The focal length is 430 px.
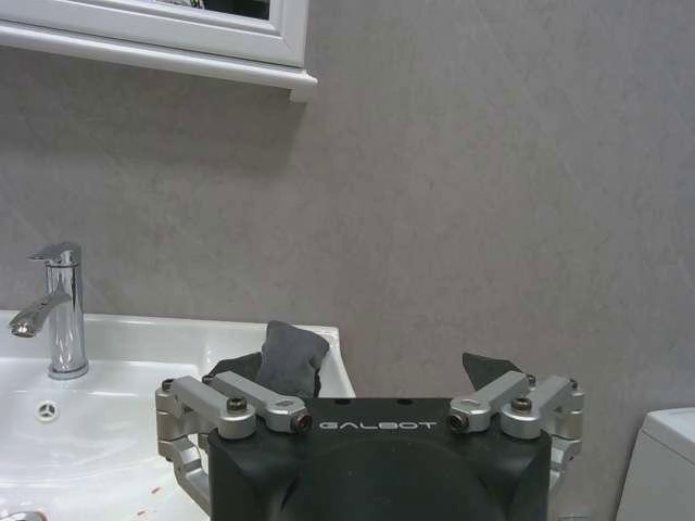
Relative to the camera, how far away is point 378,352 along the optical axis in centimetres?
71.6

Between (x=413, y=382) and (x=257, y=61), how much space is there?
0.557 m

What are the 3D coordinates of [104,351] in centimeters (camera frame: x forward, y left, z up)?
(61.2, 34.8, -12.7)

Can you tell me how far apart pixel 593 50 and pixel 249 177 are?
571mm

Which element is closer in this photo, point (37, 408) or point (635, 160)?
point (37, 408)

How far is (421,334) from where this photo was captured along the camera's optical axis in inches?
28.31

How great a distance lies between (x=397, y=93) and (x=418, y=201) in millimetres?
165

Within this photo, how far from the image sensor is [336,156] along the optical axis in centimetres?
63.9

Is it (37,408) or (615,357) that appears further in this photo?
(615,357)

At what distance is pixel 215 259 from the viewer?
648 millimetres

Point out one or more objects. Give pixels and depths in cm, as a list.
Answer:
- faucet [60,309]: 54.4 cm
- towel [285,358]: 55.9 cm

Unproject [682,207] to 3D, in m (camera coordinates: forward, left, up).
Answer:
(0.728, -0.593, 0.099)

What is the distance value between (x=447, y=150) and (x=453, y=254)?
6.59 inches

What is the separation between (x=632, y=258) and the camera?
736 mm

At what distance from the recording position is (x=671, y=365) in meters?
0.791

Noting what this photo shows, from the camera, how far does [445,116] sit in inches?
25.43

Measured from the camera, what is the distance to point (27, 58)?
1.847 feet

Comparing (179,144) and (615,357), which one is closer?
(179,144)
